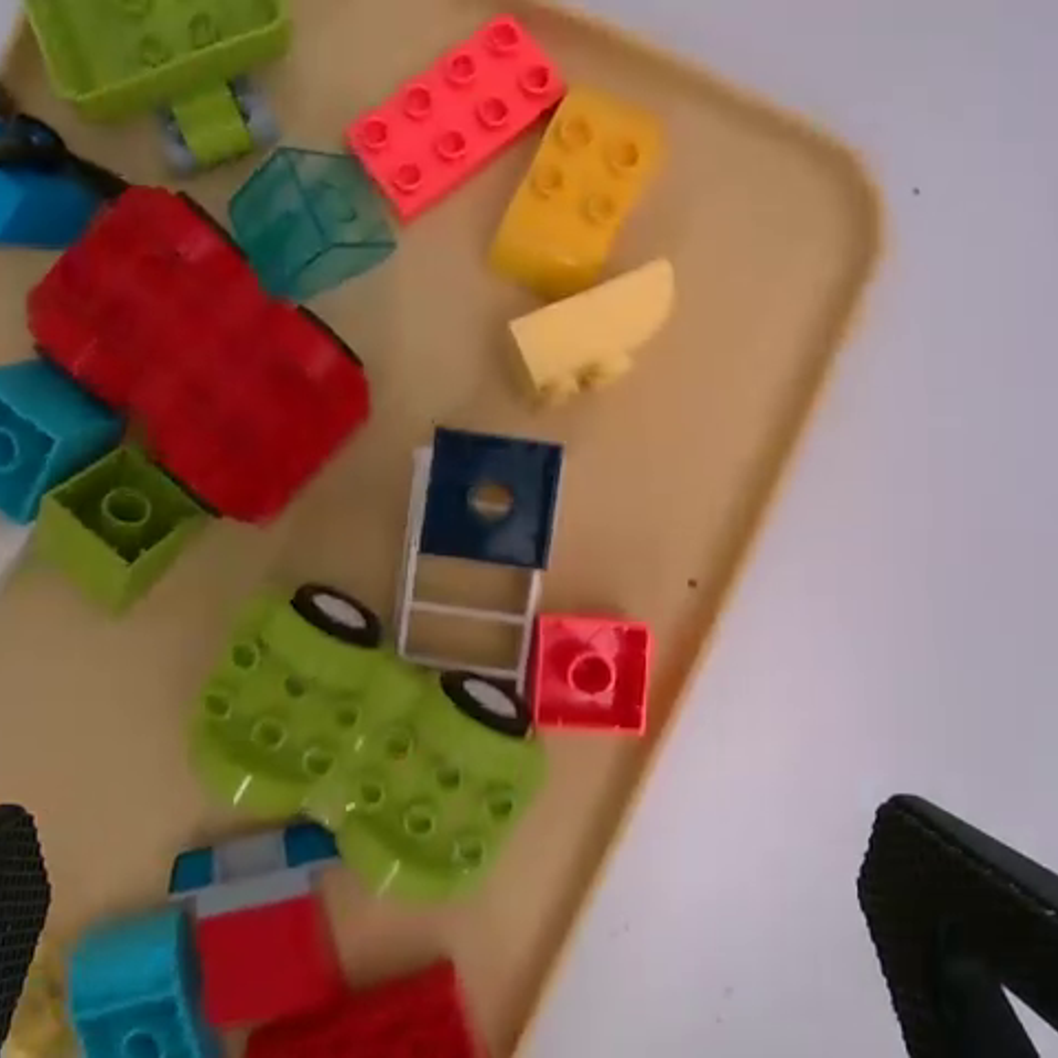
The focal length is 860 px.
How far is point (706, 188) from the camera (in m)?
0.267
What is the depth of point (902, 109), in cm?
27.3
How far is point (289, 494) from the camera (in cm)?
24.7
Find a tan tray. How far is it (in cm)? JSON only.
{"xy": [805, 351], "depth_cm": 26.5}
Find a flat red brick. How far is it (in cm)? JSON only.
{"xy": [457, 117], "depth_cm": 25.5}
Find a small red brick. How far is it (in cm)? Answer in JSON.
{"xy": [594, 675], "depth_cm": 24.5}
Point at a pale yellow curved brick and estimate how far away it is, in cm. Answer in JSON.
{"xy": [594, 329], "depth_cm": 23.8}
